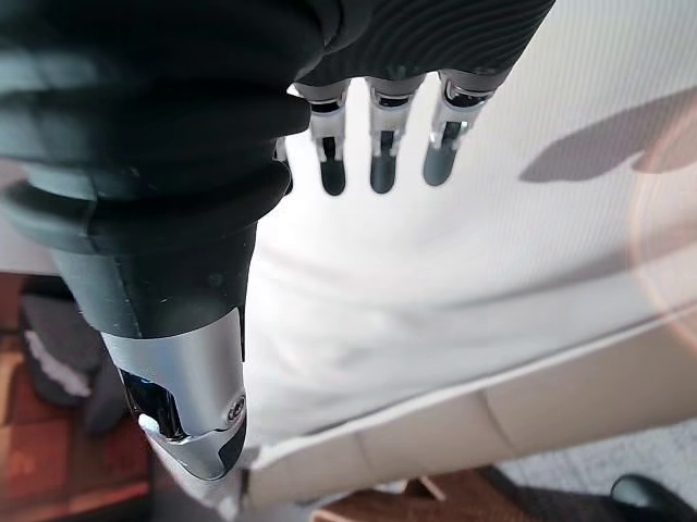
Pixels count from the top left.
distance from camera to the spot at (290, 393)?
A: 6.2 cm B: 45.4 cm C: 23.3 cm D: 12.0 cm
B: 45.4 cm
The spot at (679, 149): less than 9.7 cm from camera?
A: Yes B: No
B: No
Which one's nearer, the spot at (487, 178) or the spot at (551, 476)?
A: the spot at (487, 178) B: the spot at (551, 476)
A: the spot at (487, 178)
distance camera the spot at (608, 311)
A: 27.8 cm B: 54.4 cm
A: 27.8 cm
